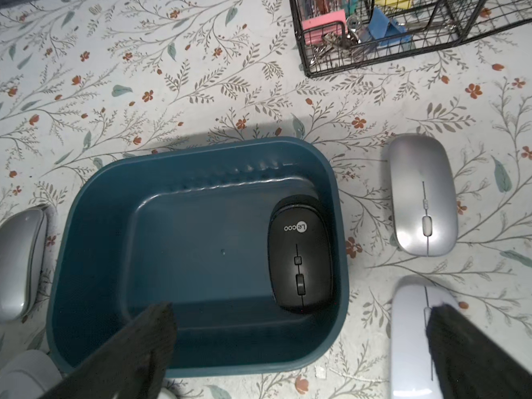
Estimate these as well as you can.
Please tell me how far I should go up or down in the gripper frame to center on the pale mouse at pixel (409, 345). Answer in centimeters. Down: 12.5 centimeters.
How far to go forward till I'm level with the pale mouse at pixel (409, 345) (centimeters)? 6.8 centimeters.
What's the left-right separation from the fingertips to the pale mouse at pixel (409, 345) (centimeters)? Right: 8.2 centimeters.
